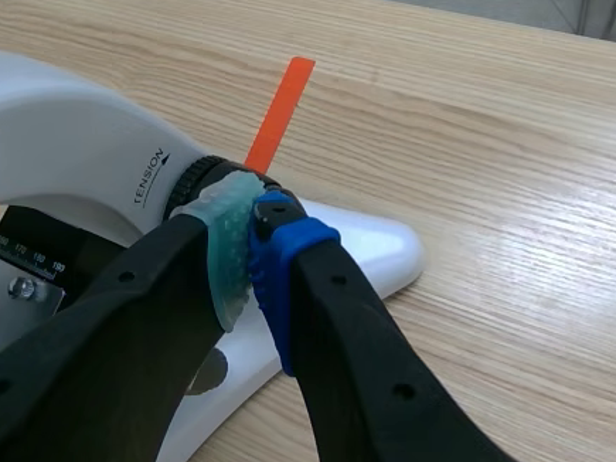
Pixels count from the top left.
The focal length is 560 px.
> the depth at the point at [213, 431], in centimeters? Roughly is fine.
37 cm
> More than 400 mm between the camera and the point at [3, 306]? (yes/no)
No
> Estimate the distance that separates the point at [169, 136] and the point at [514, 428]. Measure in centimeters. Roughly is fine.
25 cm
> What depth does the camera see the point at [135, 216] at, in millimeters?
228 mm
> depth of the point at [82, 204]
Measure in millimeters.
206 mm
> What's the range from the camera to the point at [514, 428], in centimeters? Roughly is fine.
33 cm
